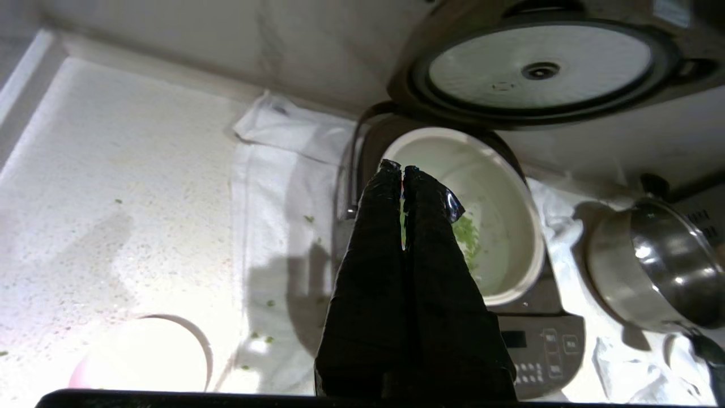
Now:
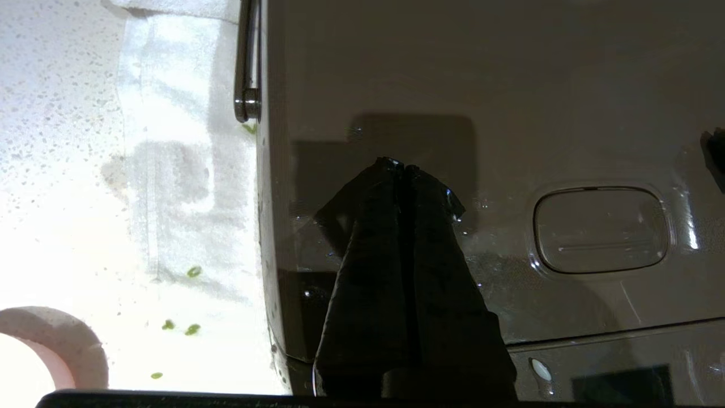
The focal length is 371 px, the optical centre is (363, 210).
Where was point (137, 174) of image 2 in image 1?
[240, 238]
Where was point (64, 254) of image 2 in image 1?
[193, 283]
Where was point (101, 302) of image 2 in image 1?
[213, 316]
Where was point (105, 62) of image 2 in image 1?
[227, 170]
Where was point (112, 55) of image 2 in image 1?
[231, 166]
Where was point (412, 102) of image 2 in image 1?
hidden
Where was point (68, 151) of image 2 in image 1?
[200, 220]
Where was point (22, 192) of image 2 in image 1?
[171, 241]
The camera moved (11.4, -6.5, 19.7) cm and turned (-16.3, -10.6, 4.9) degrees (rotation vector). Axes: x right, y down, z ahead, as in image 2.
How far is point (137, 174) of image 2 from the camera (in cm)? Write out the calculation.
Same point in image 1: (240, 238)
Lens distortion: small
Without the rotation = (240, 238) rotated by (16.3, 10.6, -4.9) degrees = (310, 140)
Parallax in x = 310 - 137 = 173 px
Pixels from centre = 310 - 363 = -53 px
Depth = (focal length * move right - pixels from centre * move ahead) / parallax = (371 * 11.4 - (-53) * 19.7) / 173 = (4229.4 - (-1044.1)) / 173 = 5273.5 / 173 = 30.5 cm
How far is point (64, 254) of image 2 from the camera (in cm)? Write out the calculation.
Same point in image 1: (193, 283)
Lens distortion: small
Without the rotation = (193, 283) rotated by (16.3, 10.6, -4.9) degrees = (275, 185)
Parallax in x = 275 - 64 = 211 px
Pixels from centre = 275 - 363 = -88 px
Depth = (focal length * move right - pixels from centre * move ahead) / parallax = (371 * 11.4 - (-88) * 19.7) / 211 = (4229.4 - (-1733.6)) / 211 = 5963 / 211 = 28.3 cm
